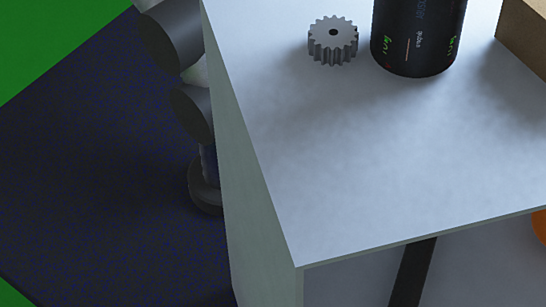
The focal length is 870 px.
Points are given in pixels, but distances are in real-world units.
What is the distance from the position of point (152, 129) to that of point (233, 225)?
44.5 cm

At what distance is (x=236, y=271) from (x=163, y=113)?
40.9 cm

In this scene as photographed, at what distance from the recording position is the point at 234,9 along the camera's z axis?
754mm

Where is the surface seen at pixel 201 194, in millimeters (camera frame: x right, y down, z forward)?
(-103, 59, 1241)

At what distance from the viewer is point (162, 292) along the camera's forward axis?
1182 mm

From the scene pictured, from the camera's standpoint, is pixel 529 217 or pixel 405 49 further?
pixel 529 217

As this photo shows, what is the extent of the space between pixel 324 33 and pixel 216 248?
0.582 metres

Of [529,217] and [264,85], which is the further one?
[529,217]

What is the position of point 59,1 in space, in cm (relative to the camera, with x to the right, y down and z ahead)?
(-70.5, -50.4, 286.1)

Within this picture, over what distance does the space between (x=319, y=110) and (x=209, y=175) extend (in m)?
0.568

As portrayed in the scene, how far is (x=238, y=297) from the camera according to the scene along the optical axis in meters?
1.118

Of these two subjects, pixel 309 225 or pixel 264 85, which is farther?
pixel 264 85

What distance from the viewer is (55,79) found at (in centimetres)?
144.0

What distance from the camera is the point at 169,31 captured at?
40.71 inches

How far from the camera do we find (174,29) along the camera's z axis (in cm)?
103.7

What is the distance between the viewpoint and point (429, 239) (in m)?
0.781

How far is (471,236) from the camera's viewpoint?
0.810 metres

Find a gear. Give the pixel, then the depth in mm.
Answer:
[333, 41], 700 mm
